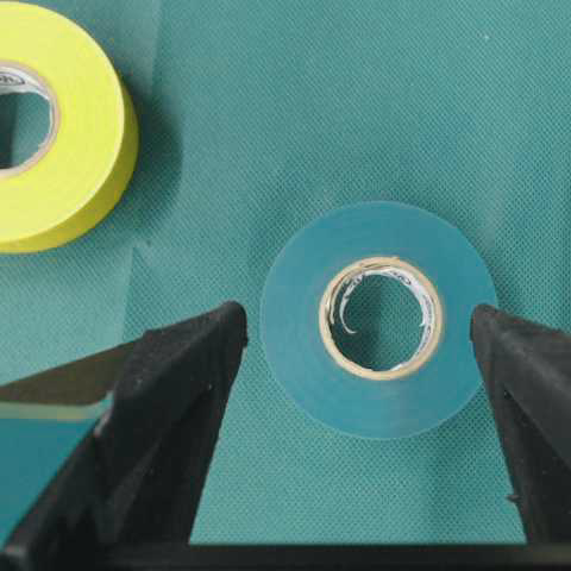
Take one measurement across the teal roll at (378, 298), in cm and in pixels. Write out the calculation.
Real size ≈ 7.0 cm
Edge pixels: (354, 434), (396, 203)
Size in pixels = √((396 − 354)² + (434 − 203)²) = 235 px
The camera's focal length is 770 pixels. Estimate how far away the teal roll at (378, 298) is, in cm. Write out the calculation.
Depth = focal length × real size ÷ size in pixels = 770 × 7.0 ÷ 235 = 22.9 cm
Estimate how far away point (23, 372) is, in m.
0.235
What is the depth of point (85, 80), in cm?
23.1
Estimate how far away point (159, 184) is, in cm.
24.7
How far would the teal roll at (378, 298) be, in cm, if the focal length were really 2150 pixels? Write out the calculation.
Depth = focal length × real size ÷ size in pixels = 2150 × 7.0 ÷ 235 = 64.0 cm
